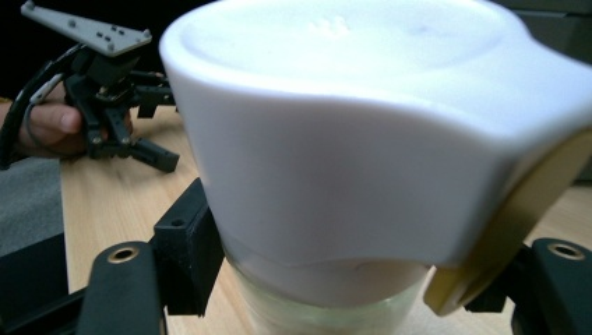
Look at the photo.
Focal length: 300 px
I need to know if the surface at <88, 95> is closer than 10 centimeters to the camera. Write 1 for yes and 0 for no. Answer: 0
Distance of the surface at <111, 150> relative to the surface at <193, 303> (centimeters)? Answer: Around 23.8 centimeters
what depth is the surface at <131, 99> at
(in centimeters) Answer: Around 28.2 centimeters
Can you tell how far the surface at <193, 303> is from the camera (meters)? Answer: Around 0.073 meters
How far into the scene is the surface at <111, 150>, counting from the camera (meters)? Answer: Around 0.262 meters
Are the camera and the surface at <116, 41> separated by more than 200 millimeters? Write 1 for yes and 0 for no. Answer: 1
